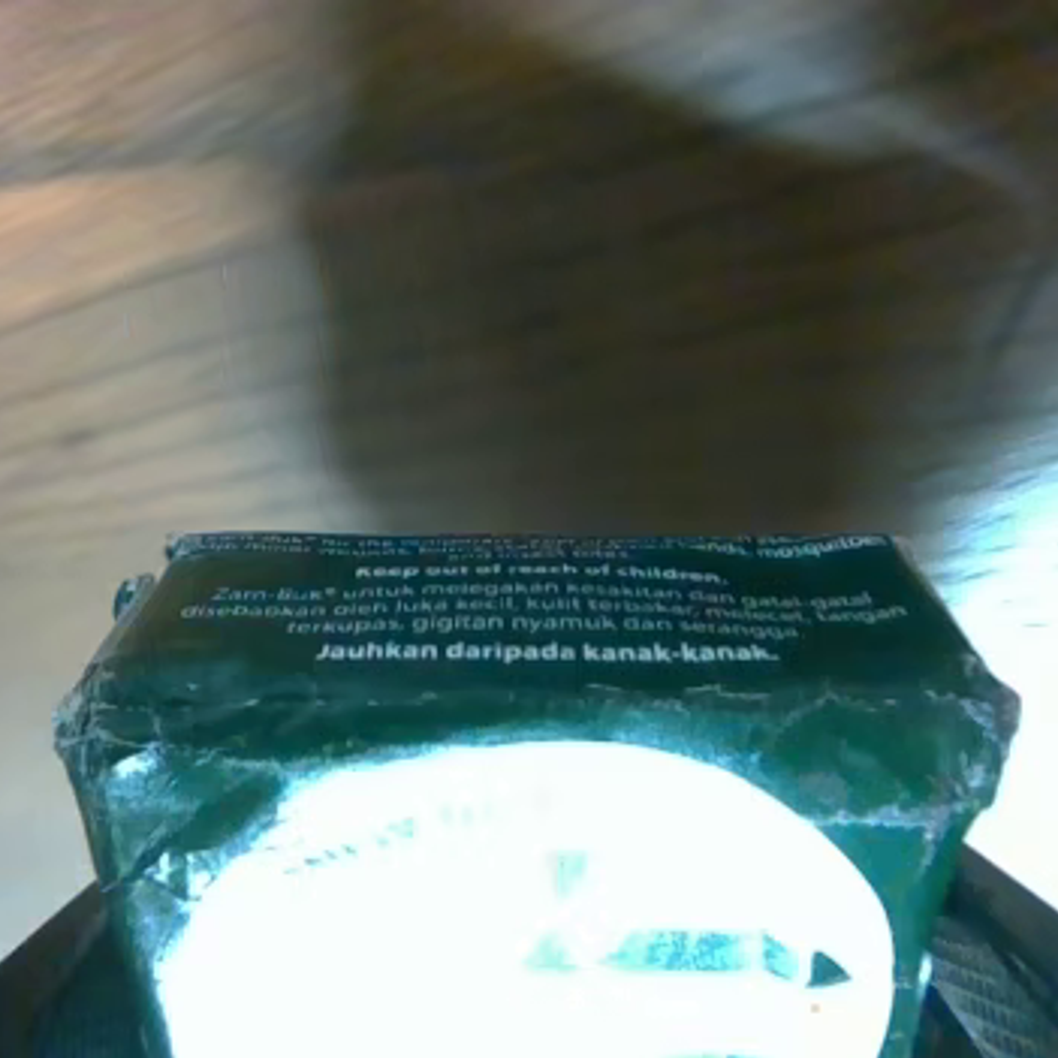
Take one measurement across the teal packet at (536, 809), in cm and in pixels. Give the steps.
Physical size ≈ 5.7 cm
Edge pixels: (82, 809), (981, 809)
Apparent size = 981 - 82 = 899 px
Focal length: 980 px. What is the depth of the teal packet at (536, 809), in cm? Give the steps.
Depth = focal length * physical size / apparent size = 980 * 5.7 / 899 = 6.2 cm
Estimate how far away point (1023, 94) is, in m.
0.068
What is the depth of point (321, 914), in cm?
6.3
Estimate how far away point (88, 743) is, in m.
0.060
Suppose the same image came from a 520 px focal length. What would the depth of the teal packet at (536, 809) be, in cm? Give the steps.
Depth = focal length * physical size / apparent size = 520 * 5.7 / 899 = 3.3 cm
